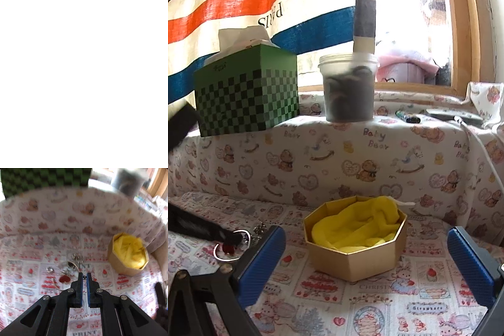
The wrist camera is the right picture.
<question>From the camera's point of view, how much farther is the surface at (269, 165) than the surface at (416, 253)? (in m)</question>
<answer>~0.111 meters</answer>
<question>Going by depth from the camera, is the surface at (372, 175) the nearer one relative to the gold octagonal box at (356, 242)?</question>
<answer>No</answer>
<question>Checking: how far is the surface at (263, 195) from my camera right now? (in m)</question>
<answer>~0.352 meters</answer>
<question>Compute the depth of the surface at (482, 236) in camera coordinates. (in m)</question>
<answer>~0.269 meters</answer>
